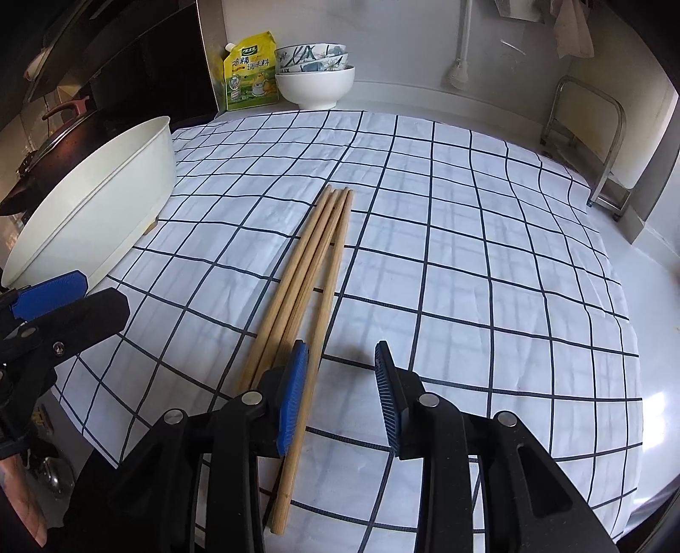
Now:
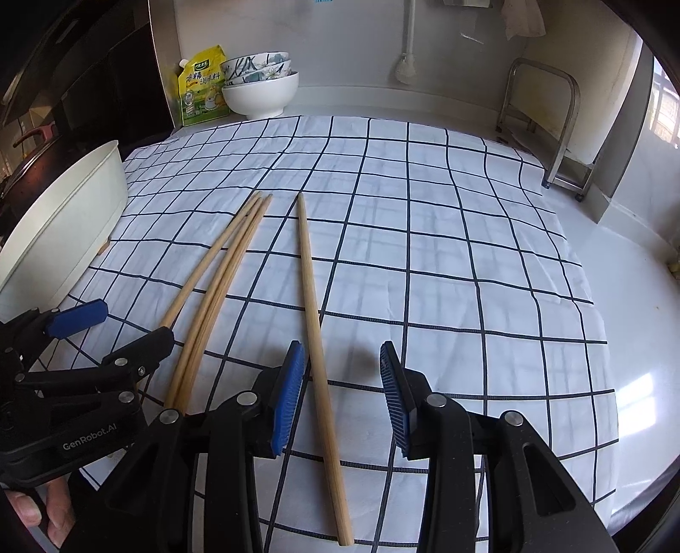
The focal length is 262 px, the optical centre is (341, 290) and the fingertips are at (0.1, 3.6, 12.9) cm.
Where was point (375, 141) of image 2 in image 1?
[439, 145]
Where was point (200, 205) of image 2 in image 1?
[269, 190]
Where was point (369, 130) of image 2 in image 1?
[433, 133]
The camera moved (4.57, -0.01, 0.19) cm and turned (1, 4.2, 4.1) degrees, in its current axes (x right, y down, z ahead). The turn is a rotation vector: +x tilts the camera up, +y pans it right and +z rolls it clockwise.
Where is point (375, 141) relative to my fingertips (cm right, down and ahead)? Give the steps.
In image 1: (439, 145)
Lens distortion: too large to triangulate
Depth by eye ≈ 27.1 cm
Right of the camera ≈ 4.0 cm
Down from the camera ≈ -17.5 cm
Offset = (right, down, depth) − fingertips = (4.0, -17.5, 27.1) − (0.1, 3.6, 12.9) = (3.9, -21.1, 14.2) cm
Would closing now pinch that exact spot? no
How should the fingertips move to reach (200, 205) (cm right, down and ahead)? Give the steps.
In image 1: (269, 190)
Lens distortion: too large to triangulate
Depth by eye ≈ 21.2 cm
Right of the camera ≈ -13.3 cm
Down from the camera ≈ -8.0 cm
Offset = (right, down, depth) − fingertips = (-13.3, -8.0, 21.2) − (0.1, 3.6, 12.9) = (-13.4, -11.6, 8.3) cm
Would closing now pinch that exact spot? no
